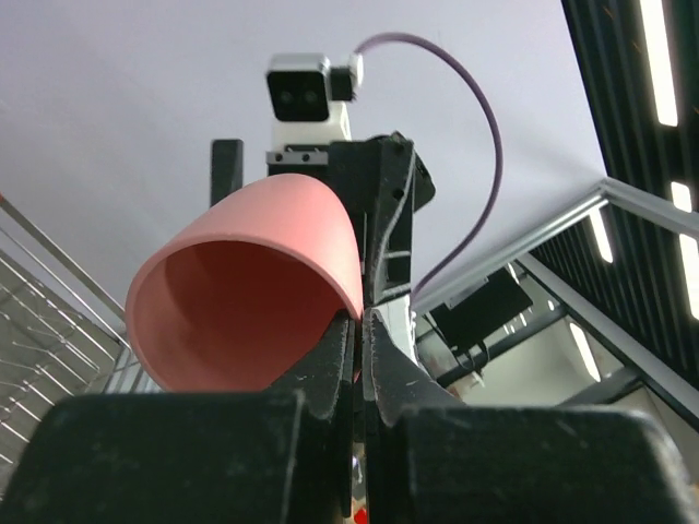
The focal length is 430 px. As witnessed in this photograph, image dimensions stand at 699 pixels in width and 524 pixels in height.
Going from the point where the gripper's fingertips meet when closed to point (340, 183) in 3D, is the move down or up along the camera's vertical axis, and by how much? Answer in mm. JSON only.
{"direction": "up", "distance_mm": 75}

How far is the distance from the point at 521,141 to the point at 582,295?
453.3 centimetres

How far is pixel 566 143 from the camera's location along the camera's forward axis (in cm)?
80.1

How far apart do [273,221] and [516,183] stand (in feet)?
2.549

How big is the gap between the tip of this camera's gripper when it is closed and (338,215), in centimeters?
4.4

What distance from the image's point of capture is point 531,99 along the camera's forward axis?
747 millimetres

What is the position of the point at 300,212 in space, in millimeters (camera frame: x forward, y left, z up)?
(145, 18, 17)

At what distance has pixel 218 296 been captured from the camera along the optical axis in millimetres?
176

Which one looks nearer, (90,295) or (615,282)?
(90,295)

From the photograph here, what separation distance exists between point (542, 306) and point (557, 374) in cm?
92.2

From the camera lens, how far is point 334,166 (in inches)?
11.86

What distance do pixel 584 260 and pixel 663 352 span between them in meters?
1.074

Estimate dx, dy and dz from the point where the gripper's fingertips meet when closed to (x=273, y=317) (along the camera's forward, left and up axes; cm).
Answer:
(3.6, 3.6, -0.4)

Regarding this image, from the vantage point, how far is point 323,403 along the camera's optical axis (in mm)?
70

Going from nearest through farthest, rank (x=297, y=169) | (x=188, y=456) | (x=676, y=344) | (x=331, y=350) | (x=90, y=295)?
(x=188, y=456)
(x=331, y=350)
(x=297, y=169)
(x=90, y=295)
(x=676, y=344)

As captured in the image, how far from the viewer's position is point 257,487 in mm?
31

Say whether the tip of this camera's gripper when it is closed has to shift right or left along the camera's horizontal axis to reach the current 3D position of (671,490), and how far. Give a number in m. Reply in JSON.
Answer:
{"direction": "right", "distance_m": 0.021}

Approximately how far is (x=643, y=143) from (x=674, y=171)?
253 mm

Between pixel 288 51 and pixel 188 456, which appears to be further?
pixel 288 51

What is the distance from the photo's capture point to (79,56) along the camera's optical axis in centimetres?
59.1

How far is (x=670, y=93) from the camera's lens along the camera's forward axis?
84.49 inches

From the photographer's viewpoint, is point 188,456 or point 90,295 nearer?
point 188,456

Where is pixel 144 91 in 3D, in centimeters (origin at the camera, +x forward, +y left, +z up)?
(62.7, 31.2, 25.5)

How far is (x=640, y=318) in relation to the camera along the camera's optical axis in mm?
3850

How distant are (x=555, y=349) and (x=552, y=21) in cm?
462.7

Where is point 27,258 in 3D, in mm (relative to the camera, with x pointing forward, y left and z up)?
(656, 509, 7)

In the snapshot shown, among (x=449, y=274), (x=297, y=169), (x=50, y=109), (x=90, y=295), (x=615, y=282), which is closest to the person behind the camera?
(x=297, y=169)
